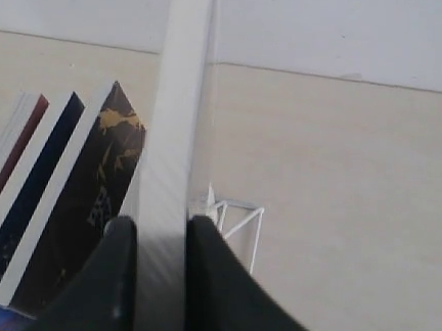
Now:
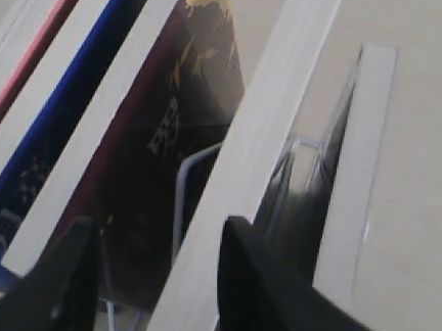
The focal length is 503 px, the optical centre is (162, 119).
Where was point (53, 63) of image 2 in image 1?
[18, 176]
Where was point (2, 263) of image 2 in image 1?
out of view
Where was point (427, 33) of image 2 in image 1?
[313, 110]
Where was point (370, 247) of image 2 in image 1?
[285, 281]
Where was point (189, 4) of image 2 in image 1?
[102, 127]
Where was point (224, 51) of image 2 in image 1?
[142, 149]
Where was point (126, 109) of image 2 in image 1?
[64, 199]
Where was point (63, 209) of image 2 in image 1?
[27, 265]
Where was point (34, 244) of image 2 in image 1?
[10, 288]
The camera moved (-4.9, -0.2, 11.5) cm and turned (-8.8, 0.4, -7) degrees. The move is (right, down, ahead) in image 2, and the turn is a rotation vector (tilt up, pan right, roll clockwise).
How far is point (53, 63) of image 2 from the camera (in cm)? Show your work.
In image 1: (18, 176)
Lens distortion: small
Without the rotation = (18, 176) rotated by (8.8, -0.4, 7) degrees = (13, 81)
Shift in x = 13 - 53 = -40 px
Pixels from centre = 13 - 162 = -149 px
Depth = (focal length × move right - pixels from centre × move ahead) / shift = (503 × (-4.9) - (-149) × 11.5) / (-40) = (-2464.7 - (-1713.5)) / (-40) = -751.2 / (-40) = 18.8 cm
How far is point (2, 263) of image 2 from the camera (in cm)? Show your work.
In image 1: out of view, so can't triangulate
Estimated depth ≈ 15.6 cm
